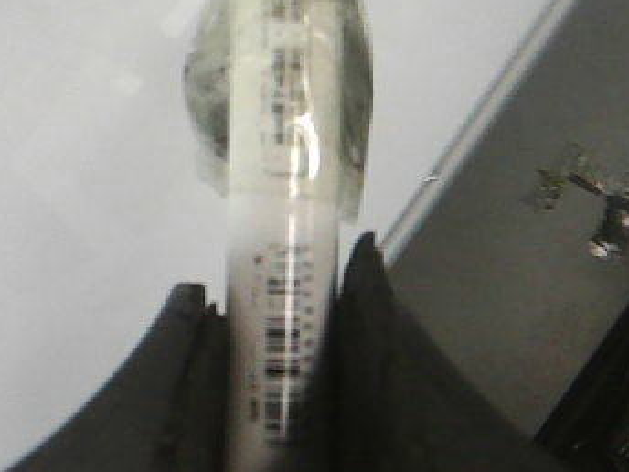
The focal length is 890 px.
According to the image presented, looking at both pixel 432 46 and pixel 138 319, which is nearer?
pixel 138 319

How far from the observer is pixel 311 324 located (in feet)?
0.357

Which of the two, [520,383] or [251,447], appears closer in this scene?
[251,447]

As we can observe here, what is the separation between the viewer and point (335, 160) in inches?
4.38

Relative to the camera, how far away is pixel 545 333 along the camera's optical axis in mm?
1103

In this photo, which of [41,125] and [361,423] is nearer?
[361,423]

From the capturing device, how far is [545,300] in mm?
1107

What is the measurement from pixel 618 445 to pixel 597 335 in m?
0.201

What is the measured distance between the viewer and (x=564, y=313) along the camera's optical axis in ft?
3.617

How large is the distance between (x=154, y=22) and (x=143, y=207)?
0.239 feet

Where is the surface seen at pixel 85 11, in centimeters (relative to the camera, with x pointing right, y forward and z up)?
(-7.5, 28.4, 7.3)

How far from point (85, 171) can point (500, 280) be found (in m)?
0.862

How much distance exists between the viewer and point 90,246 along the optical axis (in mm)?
331

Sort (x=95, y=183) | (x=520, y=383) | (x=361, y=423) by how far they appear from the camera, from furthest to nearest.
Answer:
(x=520, y=383), (x=95, y=183), (x=361, y=423)

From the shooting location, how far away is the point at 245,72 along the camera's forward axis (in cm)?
10.9

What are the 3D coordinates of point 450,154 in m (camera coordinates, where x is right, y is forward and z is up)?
(0.069, 0.453, 0.041)

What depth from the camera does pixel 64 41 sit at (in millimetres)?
285

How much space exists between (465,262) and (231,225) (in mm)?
1031

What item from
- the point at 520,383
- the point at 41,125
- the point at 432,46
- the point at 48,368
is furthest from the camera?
the point at 520,383

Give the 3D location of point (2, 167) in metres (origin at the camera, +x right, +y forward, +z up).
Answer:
(-0.103, 0.292, 0.023)

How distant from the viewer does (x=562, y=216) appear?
43.83 inches

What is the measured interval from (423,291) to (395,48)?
757 millimetres

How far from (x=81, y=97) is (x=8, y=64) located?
2.9 cm
